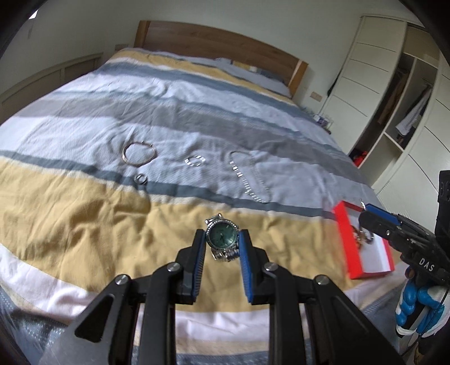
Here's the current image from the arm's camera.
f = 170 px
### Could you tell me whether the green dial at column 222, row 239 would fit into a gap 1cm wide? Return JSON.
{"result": false}

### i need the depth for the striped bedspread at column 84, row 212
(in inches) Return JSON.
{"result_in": 7.1}

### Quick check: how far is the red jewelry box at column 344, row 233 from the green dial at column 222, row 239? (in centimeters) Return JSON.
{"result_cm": 35.7}

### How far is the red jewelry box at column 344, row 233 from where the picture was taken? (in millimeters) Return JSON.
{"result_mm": 322}

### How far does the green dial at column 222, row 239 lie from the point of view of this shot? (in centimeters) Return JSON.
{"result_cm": 12.0}

